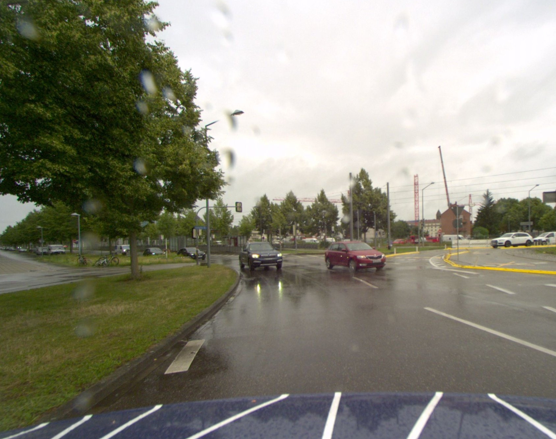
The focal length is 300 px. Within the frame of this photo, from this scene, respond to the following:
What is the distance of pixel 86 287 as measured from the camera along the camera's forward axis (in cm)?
1477

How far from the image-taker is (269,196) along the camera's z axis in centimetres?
7906

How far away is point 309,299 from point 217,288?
3.93m

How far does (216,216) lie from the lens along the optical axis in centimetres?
4846

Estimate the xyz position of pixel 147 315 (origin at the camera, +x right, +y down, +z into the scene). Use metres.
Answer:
(-2.94, 2.27, 7.60)

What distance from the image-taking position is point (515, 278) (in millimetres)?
8584

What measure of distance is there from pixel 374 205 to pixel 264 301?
4819 cm

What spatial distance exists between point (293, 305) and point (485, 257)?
14680mm

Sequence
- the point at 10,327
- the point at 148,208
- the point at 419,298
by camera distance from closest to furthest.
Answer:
1. the point at 419,298
2. the point at 10,327
3. the point at 148,208

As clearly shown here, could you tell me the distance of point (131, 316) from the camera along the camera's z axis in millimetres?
7703

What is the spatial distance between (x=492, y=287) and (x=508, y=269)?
14.7 ft

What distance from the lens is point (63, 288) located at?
1470 centimetres

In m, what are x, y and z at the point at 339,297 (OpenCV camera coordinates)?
(1.75, 2.16, 8.00)

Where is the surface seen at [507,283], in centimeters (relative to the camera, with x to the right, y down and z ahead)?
(705, 193, 789)

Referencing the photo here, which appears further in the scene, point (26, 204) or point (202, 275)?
point (202, 275)

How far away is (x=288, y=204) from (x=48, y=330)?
2453 inches

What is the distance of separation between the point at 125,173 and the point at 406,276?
9.53 m

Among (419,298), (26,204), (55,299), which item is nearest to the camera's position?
(419,298)

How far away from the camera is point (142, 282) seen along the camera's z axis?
15498 mm

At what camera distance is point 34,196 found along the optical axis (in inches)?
373

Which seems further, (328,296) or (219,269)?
(219,269)

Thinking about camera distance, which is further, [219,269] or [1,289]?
[219,269]

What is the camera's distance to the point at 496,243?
29633 millimetres
